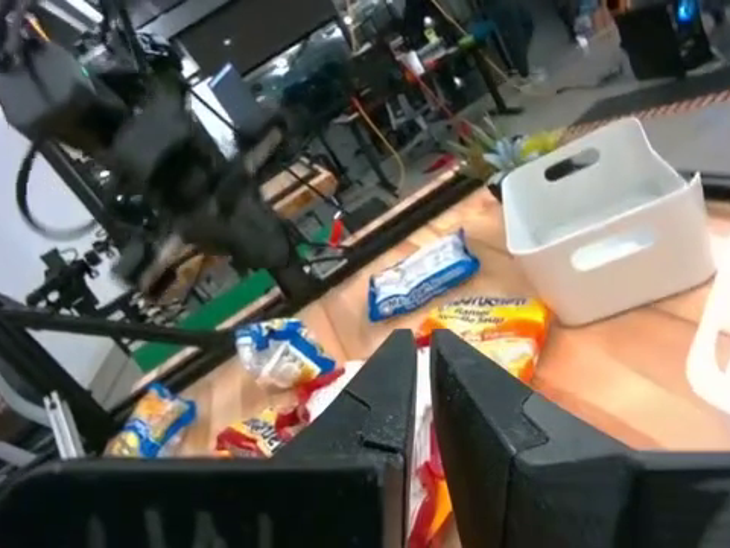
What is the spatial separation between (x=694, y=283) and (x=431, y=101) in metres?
4.00

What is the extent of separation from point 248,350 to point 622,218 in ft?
1.31

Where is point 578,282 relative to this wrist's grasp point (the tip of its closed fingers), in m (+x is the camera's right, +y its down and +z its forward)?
(0.142, -0.012, 0.250)

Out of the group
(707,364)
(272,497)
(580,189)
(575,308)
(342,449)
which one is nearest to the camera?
(272,497)

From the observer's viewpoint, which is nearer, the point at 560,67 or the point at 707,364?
the point at 707,364

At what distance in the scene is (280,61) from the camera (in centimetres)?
443.9

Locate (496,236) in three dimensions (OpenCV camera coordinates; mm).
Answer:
(160, -45, 597)

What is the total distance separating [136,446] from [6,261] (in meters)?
2.52

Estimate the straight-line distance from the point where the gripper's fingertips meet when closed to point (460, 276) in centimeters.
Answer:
43.5

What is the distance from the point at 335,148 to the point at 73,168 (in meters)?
2.51

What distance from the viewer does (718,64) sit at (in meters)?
2.71

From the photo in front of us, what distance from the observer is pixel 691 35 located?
109.71 inches

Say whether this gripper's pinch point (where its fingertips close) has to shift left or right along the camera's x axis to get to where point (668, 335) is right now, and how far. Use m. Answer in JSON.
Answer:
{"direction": "right", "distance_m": 0.190}

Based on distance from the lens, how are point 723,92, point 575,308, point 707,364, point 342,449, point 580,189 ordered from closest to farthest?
point 342,449 < point 707,364 < point 575,308 < point 580,189 < point 723,92

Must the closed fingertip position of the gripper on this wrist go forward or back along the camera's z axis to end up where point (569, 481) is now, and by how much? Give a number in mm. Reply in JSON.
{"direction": "back", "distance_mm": 65}

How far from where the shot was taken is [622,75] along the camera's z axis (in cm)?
343.4

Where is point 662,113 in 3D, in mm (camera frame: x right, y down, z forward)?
(1594, -860, 2586)

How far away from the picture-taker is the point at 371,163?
436.2 cm

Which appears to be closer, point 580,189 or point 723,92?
point 580,189

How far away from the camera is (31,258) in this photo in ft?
8.35

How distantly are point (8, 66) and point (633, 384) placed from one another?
0.46 m

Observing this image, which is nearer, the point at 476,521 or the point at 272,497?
the point at 272,497

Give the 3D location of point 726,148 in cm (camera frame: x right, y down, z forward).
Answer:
(150.1, -52.1, 199.0)

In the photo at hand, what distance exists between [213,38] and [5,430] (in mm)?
3502

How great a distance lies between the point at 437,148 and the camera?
4.17 metres

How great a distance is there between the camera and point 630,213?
1.073 ft

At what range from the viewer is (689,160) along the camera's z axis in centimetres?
207.0
